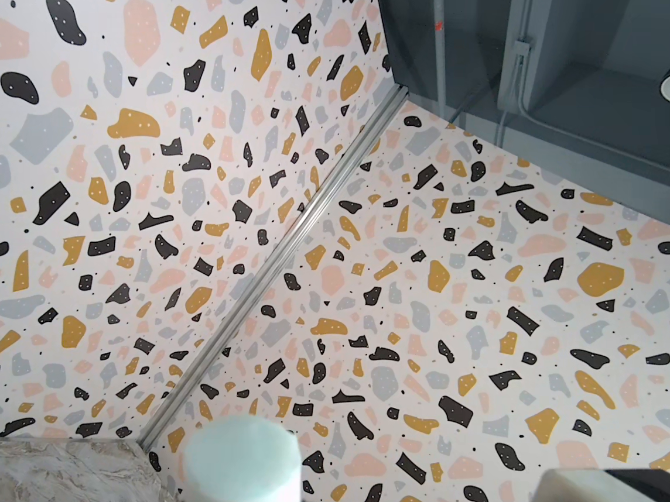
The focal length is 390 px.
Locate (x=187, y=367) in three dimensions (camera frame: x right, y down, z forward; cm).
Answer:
(-33.2, 24.5, 81.7)

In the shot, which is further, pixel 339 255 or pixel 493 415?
pixel 339 255

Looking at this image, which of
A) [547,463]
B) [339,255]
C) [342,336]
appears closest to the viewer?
[547,463]

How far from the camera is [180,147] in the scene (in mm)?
576

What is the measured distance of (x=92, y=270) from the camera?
0.53m

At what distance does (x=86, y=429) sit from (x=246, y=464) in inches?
31.22

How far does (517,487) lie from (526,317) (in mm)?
268

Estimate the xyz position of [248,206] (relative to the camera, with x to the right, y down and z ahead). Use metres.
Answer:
(-0.170, -0.077, 0.752)

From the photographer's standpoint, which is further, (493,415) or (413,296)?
(413,296)

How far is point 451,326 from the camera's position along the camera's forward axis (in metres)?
0.79

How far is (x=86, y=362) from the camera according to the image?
23.21 inches

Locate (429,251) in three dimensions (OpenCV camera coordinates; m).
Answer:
(0.176, 0.008, 0.851)

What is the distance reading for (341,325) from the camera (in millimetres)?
826

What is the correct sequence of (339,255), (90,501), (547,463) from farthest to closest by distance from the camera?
(339,255), (547,463), (90,501)

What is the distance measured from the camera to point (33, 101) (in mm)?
396

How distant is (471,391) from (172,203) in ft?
1.96

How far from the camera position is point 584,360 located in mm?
734

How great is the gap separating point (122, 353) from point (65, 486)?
0.729ft

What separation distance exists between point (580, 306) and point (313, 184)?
52.5cm

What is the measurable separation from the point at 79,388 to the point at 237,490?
2.329 ft

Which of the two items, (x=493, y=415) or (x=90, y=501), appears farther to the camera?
(x=493, y=415)

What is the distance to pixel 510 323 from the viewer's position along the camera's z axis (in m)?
0.78

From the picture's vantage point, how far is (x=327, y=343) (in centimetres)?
81.7
